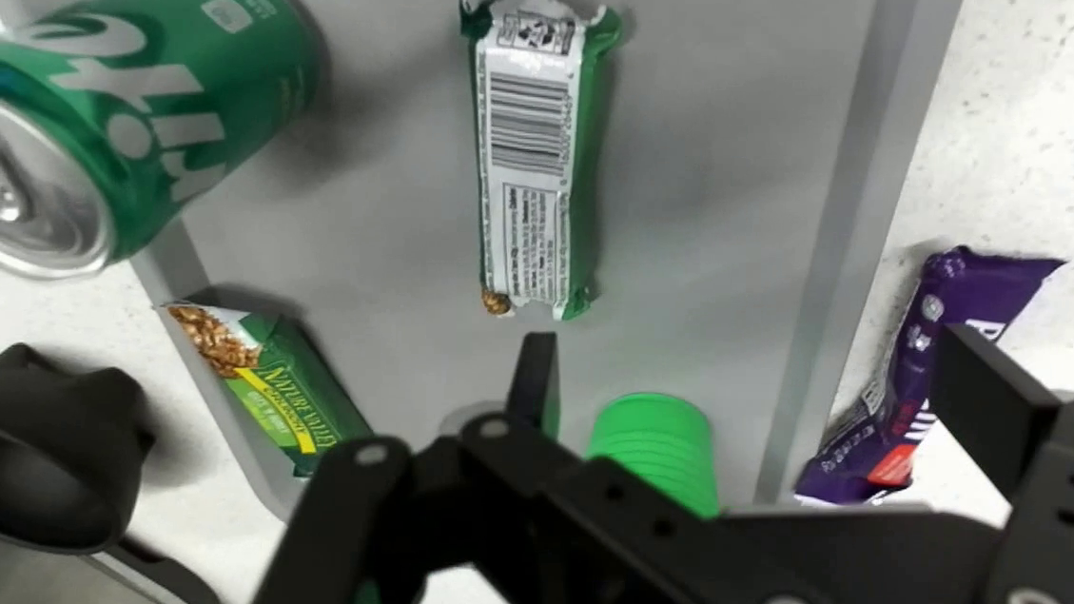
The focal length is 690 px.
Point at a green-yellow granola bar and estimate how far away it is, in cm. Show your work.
Location: (281, 384)
Endpoints: (233, 396), (312, 340)
Size in pixels = sqrt((312 - 233)^2 + (396 - 340)^2) = 97 px
Physical size ≈ 4.7 cm
Depth = focal length * physical size / size in pixels = 690 * 4.7 / 97 = 33.4 cm
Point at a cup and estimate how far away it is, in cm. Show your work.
Location: (666, 448)
Endpoints: (601, 411), (714, 469)
Size in pixels = sqrt((714 - 601)^2 + (469 - 411)^2) = 127 px
Physical size ≈ 5.9 cm
Depth = focal length * physical size / size in pixels = 690 * 5.9 / 127 = 32.1 cm
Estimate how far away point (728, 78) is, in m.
0.230
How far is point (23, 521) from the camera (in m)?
0.390
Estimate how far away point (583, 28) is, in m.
0.215
